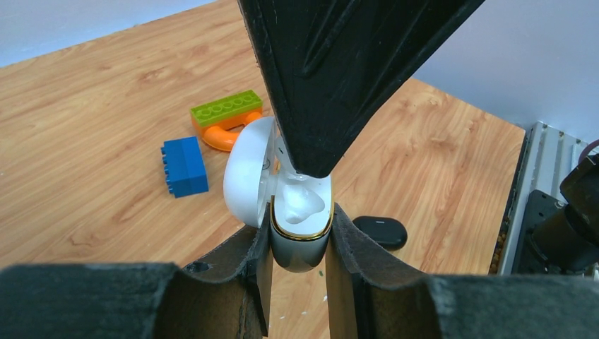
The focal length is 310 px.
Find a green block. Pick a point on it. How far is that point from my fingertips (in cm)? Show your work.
Where the fingertips would meet: at (302, 208), depth ≈ 14.9 cm
Green block: at (234, 105), depth ≈ 42.6 cm
Forward = object depth - fingertip depth = 42.6 - 14.9 = 27.7 cm
Right of the fingertips ≈ -9.7 cm
Down from the fingertips ≈ -11.1 cm
Straight-line distance = √(forward² + right² + down²) = √(27.7² + (-9.7)² + (-11.1)²) = 31.4 cm
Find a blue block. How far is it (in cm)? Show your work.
Location: (186, 178)
Edge pixels: (165, 170), (203, 162)
Span in the image = √((203 - 165)² + (170 - 162)²) = 39 px
Actual span ≈ 4.1 cm
Distance from the camera = focal length × actual span / span in the image = 310 × 4.1 / 39 = 32.6 cm
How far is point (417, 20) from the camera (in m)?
0.071
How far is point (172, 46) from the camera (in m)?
0.555
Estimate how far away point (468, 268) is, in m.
0.349
